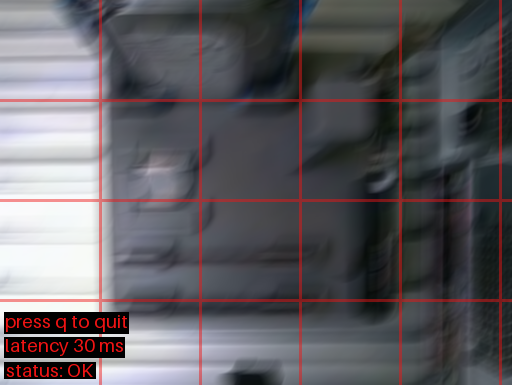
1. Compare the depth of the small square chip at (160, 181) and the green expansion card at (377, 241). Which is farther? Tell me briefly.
It's the small square chip.
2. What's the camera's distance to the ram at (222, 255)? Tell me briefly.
About 37.0 cm.
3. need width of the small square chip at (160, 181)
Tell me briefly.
About 3.5 cm, judging by the image.
